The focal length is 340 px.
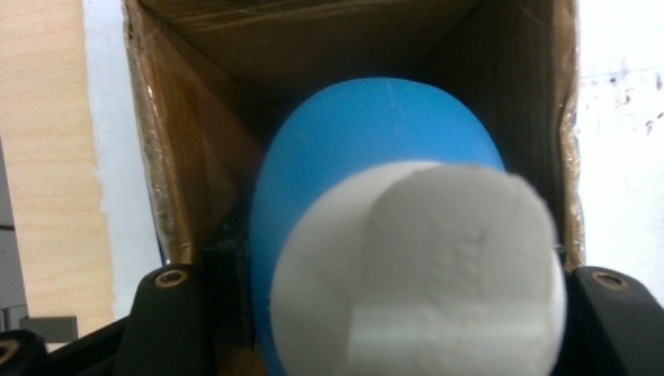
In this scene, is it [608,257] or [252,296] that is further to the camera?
[608,257]

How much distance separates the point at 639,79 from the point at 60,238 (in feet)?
1.43

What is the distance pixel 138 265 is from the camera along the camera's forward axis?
250 mm

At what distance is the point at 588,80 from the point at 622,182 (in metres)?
0.07

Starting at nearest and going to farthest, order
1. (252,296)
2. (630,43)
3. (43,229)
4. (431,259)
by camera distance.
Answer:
1. (431,259)
2. (252,296)
3. (630,43)
4. (43,229)

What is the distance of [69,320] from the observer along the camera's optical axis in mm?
261

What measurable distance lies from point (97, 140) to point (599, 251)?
0.37m

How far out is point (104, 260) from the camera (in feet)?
0.83

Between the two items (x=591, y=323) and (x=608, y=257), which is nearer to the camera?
(x=591, y=323)

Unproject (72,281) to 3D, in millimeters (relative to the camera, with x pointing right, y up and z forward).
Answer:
(-199, -71, 258)

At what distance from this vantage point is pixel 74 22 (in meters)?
0.24

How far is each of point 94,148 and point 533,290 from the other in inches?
11.20

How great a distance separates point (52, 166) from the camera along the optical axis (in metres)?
0.25

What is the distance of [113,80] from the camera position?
0.792ft

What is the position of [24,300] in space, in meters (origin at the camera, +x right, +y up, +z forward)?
(-0.242, -0.088, 0.265)

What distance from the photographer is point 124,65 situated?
0.790ft

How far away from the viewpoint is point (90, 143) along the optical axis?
248mm
